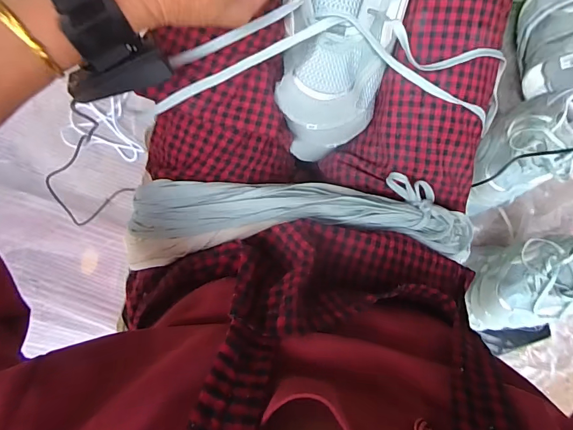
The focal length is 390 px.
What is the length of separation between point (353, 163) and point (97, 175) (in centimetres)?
54.8

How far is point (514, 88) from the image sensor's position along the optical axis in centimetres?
77.0

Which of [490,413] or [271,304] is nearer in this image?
[490,413]

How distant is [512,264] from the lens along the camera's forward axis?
677 millimetres

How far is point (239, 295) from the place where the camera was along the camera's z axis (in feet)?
0.879

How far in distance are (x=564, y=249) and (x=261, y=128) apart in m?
0.580

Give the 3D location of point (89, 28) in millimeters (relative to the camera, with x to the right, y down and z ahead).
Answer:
(-116, -109, 236)

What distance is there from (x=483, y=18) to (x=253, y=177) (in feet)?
0.839

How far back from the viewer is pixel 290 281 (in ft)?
0.927

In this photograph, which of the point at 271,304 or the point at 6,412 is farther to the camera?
the point at 271,304

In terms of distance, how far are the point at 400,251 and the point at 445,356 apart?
0.369ft

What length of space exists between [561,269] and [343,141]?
489mm

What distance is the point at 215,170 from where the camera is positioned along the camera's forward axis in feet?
1.238

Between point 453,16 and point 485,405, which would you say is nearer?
point 485,405

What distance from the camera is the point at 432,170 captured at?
0.377m

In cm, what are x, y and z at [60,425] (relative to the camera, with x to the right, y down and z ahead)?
(-10.1, 9.4, 18.0)

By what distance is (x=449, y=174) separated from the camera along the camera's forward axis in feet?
1.273

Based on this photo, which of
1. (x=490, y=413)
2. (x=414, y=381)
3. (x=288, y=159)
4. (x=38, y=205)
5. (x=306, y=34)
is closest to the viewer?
(x=490, y=413)

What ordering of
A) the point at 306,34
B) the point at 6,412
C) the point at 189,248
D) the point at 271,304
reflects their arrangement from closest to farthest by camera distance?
the point at 6,412, the point at 271,304, the point at 306,34, the point at 189,248

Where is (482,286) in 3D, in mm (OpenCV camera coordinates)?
(357, 131, 694)

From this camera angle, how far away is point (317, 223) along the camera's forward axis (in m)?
0.337

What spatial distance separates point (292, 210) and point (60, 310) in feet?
2.010

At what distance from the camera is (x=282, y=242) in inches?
13.02
